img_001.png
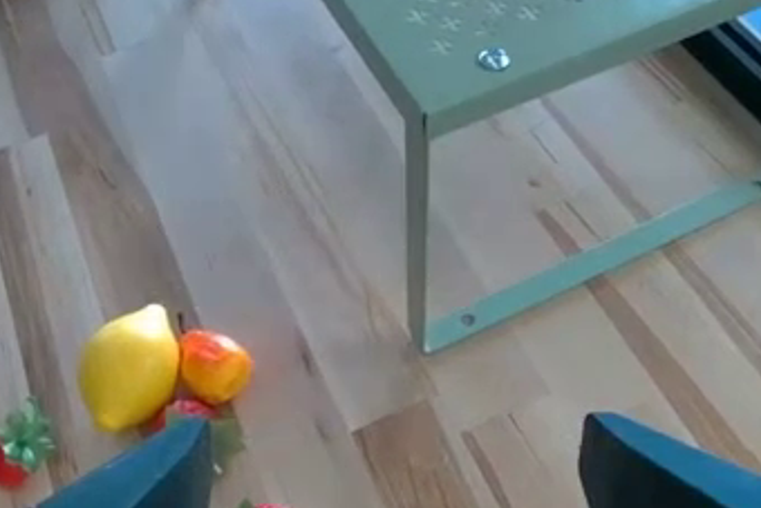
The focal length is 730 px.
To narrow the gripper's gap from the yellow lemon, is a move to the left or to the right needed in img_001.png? left
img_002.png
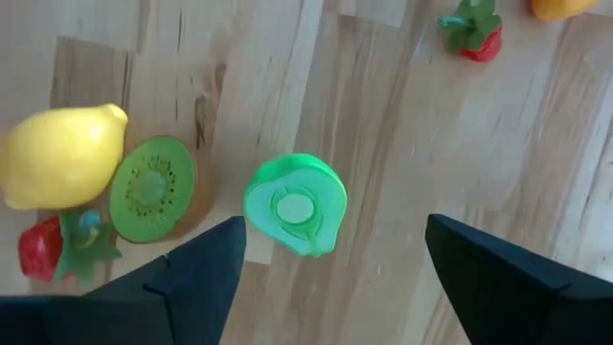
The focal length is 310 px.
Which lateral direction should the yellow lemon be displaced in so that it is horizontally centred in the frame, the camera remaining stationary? right
